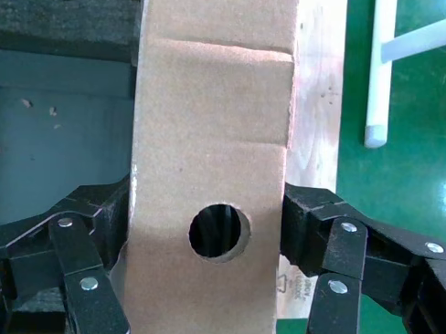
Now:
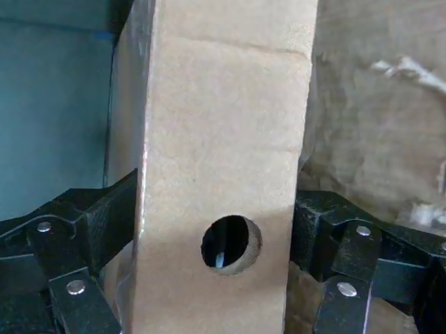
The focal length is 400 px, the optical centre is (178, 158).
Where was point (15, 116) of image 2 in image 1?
[73, 149]
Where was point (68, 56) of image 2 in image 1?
[105, 111]
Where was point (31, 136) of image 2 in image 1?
[82, 161]
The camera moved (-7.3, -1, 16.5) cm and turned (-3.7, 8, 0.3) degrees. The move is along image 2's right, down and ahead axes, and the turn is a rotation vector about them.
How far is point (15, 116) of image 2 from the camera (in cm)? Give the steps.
In image 1: (73, 149)
Lens distortion: small
With the camera's turn undone = (73, 149) rotated by (3.7, -8, -0.3) degrees = (10, 123)
Parallax in y = 123 − 116 = 7 px, too small to triangulate
Depth ≈ 30.2 cm
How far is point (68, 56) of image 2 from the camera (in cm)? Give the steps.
In image 1: (105, 111)
Lens distortion: small
With the camera's turn undone = (105, 111) rotated by (3.7, -8, -0.3) degrees = (44, 83)
Parallax in y = 83 − 56 = 27 px
Pixels from centre = 83 − 158 = -75 px
Depth = (focal length × move down − pixels from centre × move ahead) / parallax = (400 × (-1) − (-75) × 16.5) / 27 = (-400 − (-1237.5)) / 27 = 837.5 / 27 = 31.0 cm
